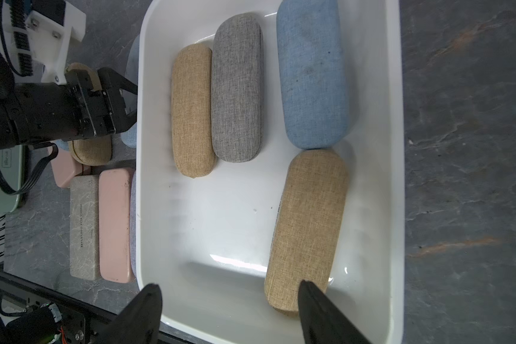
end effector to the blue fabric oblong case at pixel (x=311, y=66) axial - 6.2 inches
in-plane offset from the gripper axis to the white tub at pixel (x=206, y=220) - left: 1.3 inches, down: 3.3 inches
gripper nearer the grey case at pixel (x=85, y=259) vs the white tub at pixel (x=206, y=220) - the white tub
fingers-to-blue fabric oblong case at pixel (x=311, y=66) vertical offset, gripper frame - up: 3.6 inches
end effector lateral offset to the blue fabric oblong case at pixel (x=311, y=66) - right: 3.1 inches
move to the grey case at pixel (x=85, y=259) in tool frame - left: 9.4 inches, down: 6.7 inches, forward: 6.9 inches
